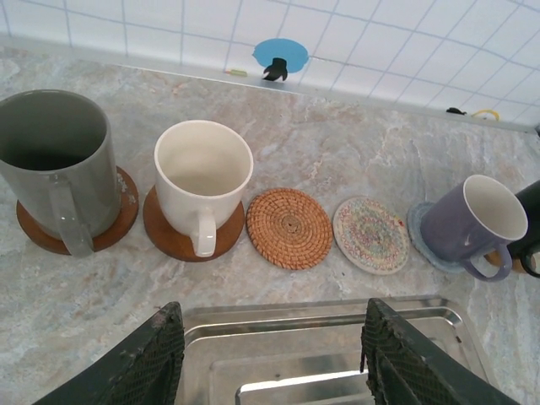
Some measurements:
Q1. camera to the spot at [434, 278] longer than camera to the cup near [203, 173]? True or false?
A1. true

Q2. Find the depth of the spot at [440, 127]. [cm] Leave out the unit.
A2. 59.8

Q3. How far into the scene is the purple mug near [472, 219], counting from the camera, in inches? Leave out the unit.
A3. 14.3

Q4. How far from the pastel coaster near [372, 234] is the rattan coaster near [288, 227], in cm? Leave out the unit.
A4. 11.2

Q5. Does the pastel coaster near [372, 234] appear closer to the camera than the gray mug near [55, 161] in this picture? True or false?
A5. false

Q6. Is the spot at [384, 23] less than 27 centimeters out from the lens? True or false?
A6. false

